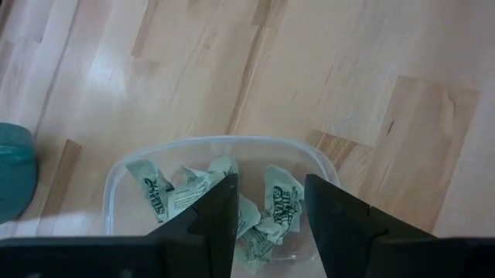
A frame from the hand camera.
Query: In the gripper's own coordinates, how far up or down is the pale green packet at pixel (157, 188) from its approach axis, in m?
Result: down: 0.032
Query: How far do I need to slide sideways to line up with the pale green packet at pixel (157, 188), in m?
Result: left: 0.073
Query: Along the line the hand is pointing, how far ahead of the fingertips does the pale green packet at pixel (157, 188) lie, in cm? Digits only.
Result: 5.2
